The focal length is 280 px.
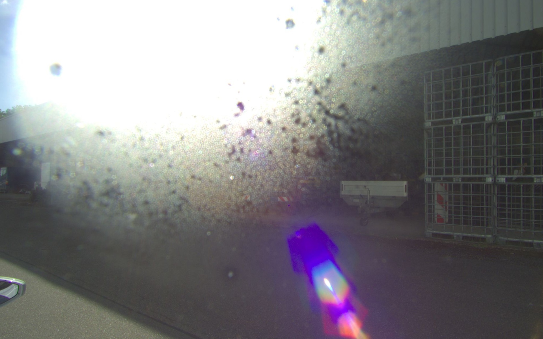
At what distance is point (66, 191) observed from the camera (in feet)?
51.9

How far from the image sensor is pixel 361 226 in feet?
24.3

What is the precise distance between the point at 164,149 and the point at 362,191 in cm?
2687

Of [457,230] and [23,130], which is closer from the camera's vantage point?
[457,230]

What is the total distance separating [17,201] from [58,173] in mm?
2964

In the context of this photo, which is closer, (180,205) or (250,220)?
(250,220)

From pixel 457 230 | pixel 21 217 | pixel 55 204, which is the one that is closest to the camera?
pixel 457 230

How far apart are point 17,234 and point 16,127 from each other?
1721cm

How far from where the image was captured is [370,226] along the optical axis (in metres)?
7.34

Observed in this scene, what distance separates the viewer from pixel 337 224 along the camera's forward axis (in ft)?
25.0

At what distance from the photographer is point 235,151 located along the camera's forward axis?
33.6ft

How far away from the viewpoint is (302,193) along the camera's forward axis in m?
10.0

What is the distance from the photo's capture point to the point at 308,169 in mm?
13557

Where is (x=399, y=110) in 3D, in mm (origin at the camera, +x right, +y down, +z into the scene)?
(6828, -3297, 14820)

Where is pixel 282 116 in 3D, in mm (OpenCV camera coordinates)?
(634, -3419, 16842)

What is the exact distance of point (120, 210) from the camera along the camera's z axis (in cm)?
1152

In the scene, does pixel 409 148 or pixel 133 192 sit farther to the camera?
pixel 409 148

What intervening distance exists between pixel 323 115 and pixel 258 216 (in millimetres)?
9139

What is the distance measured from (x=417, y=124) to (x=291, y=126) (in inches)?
313

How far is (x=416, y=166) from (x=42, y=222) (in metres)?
19.9

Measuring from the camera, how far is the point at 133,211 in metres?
11.1

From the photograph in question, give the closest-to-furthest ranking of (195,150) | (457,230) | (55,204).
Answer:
(457,230) < (55,204) < (195,150)

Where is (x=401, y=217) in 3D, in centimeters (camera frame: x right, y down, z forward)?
(409, 131, 874)
